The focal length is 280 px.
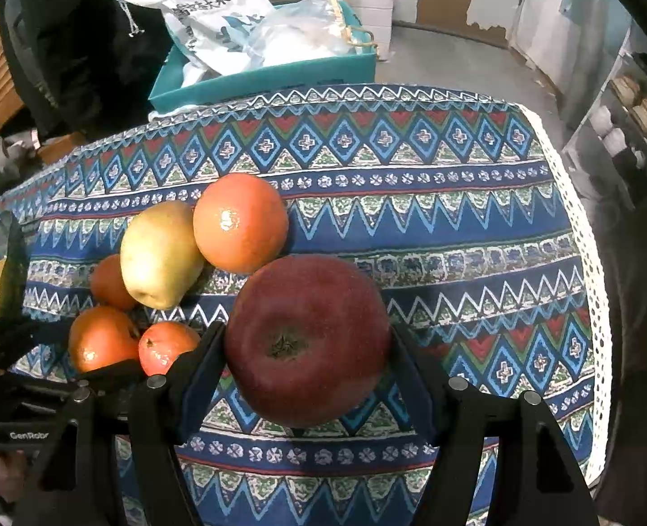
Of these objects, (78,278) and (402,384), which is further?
(78,278)

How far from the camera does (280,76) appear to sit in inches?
12.57

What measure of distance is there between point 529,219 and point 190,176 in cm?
30.7

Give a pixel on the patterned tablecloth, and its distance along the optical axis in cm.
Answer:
[454, 245], 19.7 cm

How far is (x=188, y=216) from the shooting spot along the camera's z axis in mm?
175

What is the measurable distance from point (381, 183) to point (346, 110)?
0.08m

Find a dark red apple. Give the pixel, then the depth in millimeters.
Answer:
(307, 342), 83 millimeters

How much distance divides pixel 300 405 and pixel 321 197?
0.17 metres

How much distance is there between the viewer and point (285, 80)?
0.33 metres

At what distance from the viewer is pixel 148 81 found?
1.419 ft

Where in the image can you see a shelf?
(624, 114)

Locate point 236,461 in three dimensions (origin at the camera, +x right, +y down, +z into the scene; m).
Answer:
(-0.055, 0.132, 0.143)

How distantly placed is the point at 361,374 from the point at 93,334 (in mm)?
166

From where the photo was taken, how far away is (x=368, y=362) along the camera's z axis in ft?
0.29

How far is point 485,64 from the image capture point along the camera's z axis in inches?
34.49

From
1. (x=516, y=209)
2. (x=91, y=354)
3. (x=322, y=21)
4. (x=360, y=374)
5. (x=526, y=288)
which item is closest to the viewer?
(x=360, y=374)

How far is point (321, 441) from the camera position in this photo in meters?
0.15

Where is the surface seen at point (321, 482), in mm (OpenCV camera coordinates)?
(1, 139, 136)

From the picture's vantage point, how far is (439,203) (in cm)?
20.9

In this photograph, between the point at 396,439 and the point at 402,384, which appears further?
the point at 396,439

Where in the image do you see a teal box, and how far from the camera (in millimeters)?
[265,78], 318 millimeters
